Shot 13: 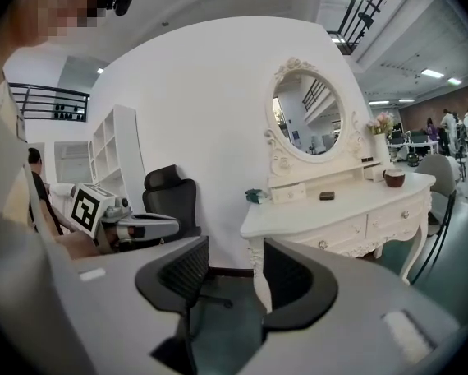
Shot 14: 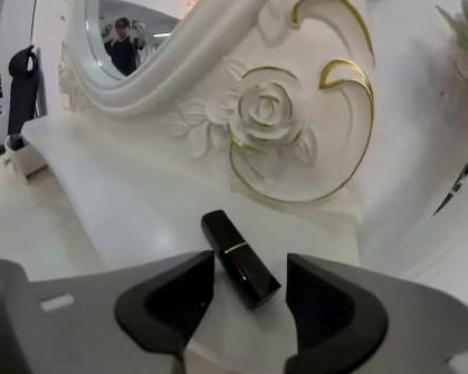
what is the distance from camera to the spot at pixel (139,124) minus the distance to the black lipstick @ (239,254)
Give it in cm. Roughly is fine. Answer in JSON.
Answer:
{"value_cm": 9}
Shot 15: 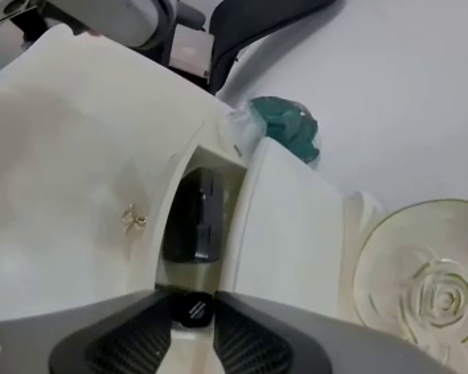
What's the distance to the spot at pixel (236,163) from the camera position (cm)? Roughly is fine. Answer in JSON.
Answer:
{"value_cm": 17}
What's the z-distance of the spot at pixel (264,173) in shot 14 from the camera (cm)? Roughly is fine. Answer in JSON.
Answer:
{"value_cm": 16}
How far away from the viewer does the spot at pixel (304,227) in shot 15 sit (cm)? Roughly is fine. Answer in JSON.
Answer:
{"value_cm": 17}
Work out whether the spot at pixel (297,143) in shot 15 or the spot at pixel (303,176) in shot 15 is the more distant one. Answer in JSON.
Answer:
{"value": "spot at pixel (297,143) in shot 15"}
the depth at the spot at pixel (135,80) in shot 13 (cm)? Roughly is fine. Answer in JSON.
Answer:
{"value_cm": 92}
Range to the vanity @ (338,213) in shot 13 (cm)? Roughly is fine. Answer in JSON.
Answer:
{"value_cm": 36}
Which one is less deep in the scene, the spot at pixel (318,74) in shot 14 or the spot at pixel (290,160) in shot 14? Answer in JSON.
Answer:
{"value": "spot at pixel (318,74) in shot 14"}
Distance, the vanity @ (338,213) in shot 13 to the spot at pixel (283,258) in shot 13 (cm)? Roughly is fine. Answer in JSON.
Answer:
{"value_cm": 44}
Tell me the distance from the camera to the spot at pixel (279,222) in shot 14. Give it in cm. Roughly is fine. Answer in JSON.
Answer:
{"value_cm": 15}
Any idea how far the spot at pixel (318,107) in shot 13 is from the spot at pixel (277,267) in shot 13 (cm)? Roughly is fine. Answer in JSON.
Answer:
{"value_cm": 96}
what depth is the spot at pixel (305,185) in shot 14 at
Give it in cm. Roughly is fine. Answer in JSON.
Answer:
{"value_cm": 14}
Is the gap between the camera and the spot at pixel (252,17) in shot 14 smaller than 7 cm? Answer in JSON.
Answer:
{"value": false}
